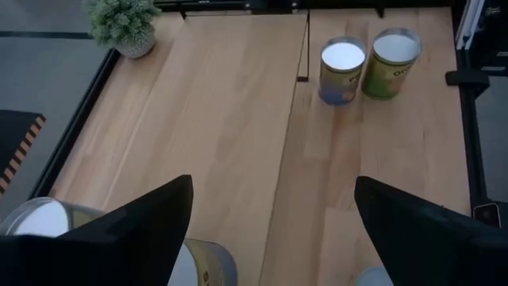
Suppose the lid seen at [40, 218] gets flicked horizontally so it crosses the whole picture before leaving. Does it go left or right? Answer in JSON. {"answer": "right"}
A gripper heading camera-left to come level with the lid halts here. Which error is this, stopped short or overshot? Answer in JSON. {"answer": "stopped short"}
